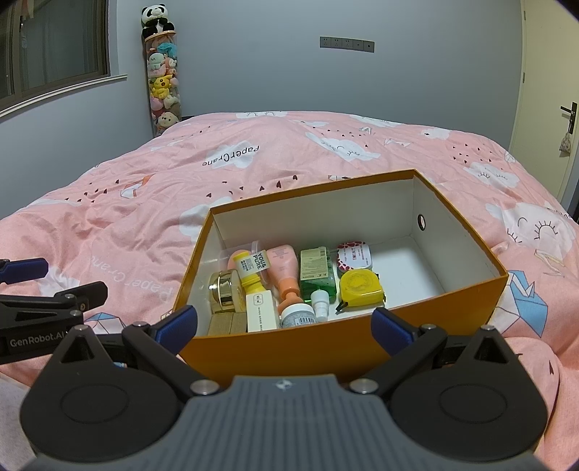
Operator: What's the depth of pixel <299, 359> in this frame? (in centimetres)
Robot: 20.9 cm.
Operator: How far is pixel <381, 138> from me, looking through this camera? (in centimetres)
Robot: 95.2 cm.
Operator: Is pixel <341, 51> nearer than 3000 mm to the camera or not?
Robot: Yes.
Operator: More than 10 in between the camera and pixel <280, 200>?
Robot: Yes.
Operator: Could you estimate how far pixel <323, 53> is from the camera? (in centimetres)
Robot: 169.6 cm.
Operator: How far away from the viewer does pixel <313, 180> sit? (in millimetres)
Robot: 524 mm.
